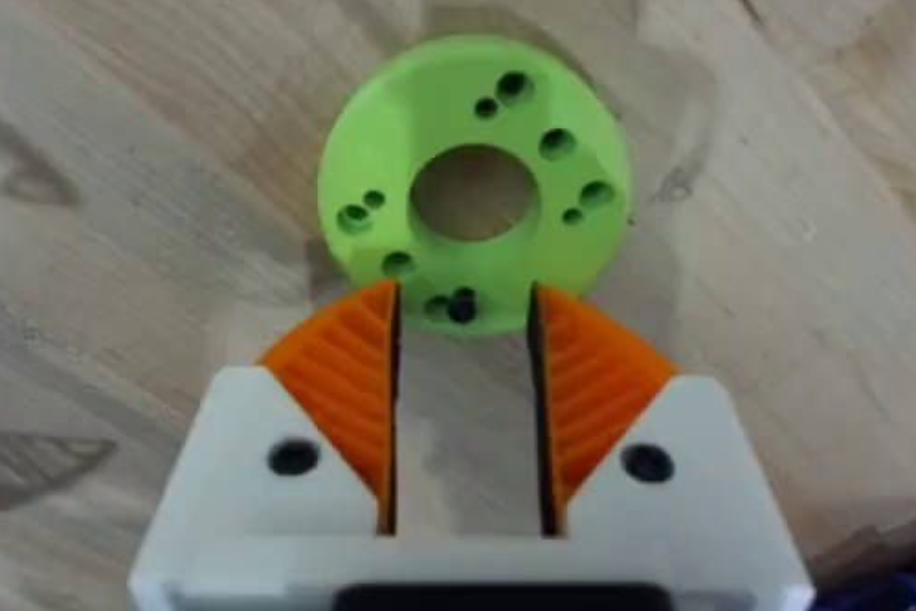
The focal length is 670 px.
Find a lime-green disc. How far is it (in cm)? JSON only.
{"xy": [472, 88], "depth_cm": 17.3}
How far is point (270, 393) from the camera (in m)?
0.106
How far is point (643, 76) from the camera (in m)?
0.190
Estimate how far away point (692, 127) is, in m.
0.198
